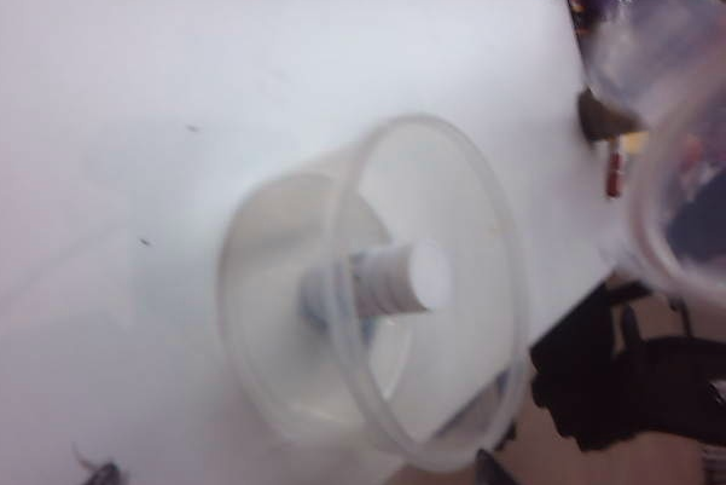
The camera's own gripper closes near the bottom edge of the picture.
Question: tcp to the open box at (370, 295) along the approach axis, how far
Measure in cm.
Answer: 13.9

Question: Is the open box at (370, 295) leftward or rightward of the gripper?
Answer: right

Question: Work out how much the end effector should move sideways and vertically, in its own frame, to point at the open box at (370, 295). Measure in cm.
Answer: right by 1.7, down by 5.2

